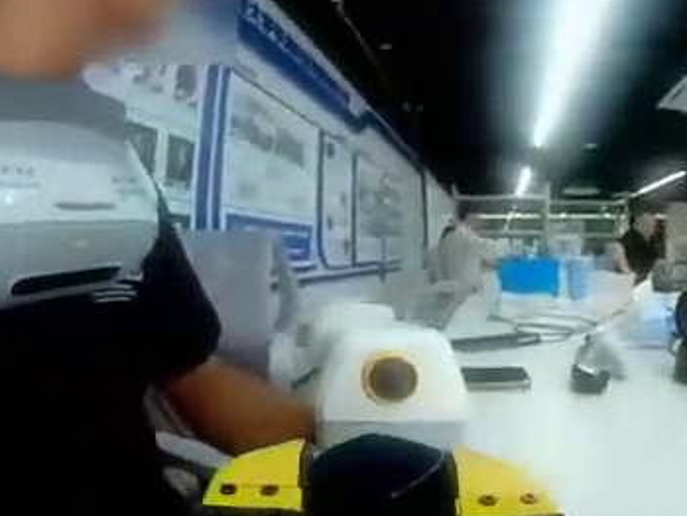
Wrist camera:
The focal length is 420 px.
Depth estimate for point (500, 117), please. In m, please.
4.263 m
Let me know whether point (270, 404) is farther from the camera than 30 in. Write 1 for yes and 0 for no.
0
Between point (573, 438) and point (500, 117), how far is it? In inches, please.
180.3 in
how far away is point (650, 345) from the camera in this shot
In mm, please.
595 mm
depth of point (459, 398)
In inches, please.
7.6 in
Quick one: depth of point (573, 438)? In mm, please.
328 mm
